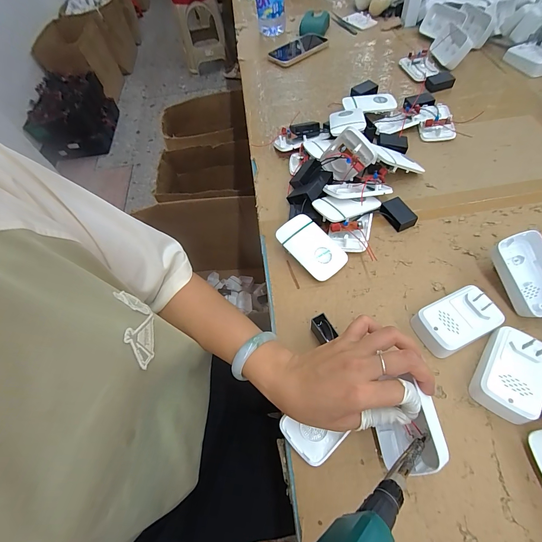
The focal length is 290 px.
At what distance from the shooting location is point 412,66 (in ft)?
2.096

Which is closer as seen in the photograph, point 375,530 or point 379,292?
point 375,530

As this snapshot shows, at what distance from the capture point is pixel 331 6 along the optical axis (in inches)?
34.42

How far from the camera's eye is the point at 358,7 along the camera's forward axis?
2.725ft

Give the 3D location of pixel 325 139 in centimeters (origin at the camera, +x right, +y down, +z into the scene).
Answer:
(9.7, -22.8, 51.8)

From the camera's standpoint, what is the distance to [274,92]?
65.7 centimetres

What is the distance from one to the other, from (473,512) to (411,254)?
0.932ft

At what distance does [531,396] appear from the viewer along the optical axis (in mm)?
255

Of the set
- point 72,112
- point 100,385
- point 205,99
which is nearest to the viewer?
point 100,385

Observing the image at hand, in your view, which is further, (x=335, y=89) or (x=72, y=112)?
(x=72, y=112)

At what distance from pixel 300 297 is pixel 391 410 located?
167 mm

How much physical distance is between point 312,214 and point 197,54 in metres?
2.429

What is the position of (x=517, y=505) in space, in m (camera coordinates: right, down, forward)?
(0.221, 0.211, 0.231)

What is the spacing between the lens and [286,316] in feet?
1.185

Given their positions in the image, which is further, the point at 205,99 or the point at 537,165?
the point at 205,99

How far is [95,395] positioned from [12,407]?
1.81 inches

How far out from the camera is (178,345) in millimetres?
298

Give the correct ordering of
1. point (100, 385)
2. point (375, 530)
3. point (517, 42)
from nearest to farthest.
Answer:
point (375, 530), point (100, 385), point (517, 42)

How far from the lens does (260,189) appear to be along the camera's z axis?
493 millimetres

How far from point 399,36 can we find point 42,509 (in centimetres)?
101.0

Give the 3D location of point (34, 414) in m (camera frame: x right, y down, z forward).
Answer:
(-0.137, 0.085, 0.174)

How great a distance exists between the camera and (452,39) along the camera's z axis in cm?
63.0

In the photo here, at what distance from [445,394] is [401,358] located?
0.113 metres
